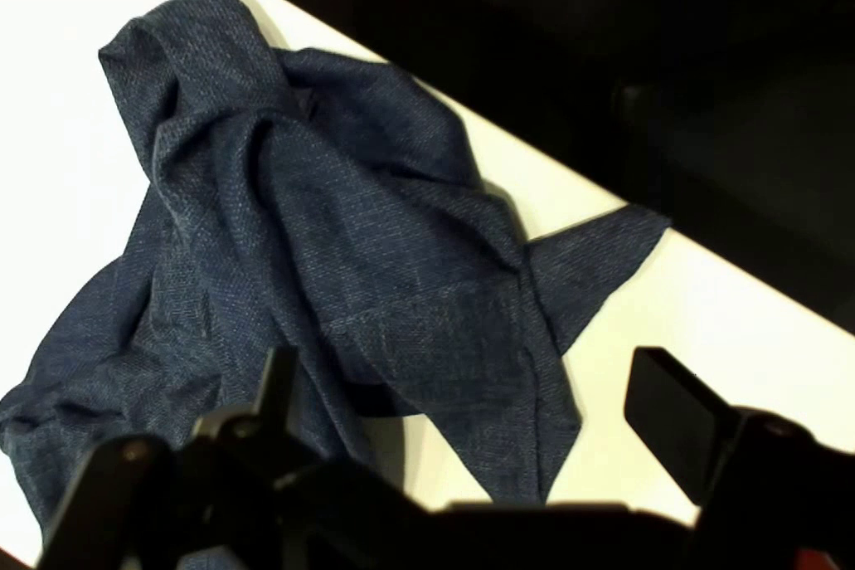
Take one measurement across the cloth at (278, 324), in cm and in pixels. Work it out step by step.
True size ≈ 45.1 cm
Edge pixels: (119, 256), (570, 449)
Size in the image = √((570 − 119)² + (449 − 256)²) = 491 px
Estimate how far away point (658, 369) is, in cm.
14.3
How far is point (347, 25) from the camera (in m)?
1.223
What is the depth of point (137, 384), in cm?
61.7
